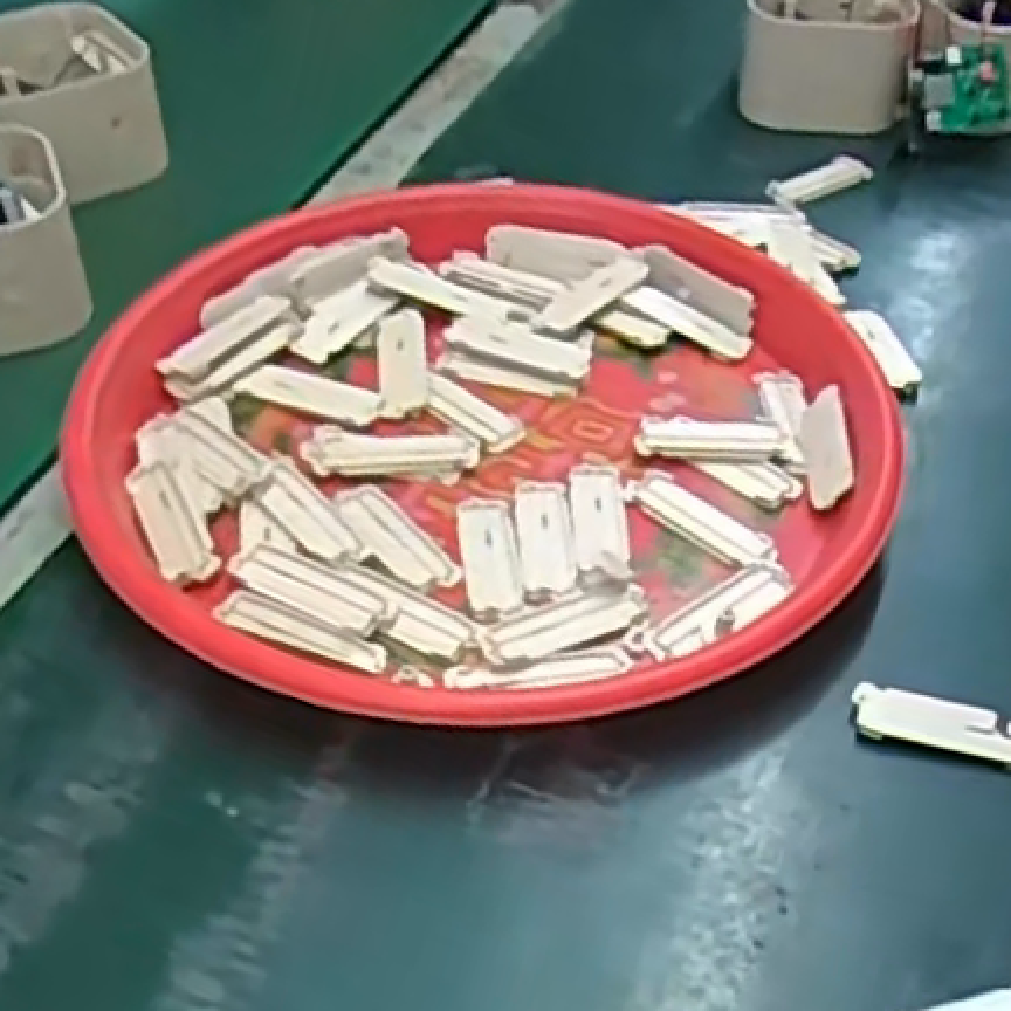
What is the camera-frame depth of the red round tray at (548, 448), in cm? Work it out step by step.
Edges: (56, 454), (905, 454)
Actual span across the view ≈ 31.7 cm
Span in the image = 905 - 56 = 849 px
Focal length ≈ 1420 px
Distance from the camera = focal length × actual span / span in the image = 1420 × 31.7 / 849 = 53.0 cm
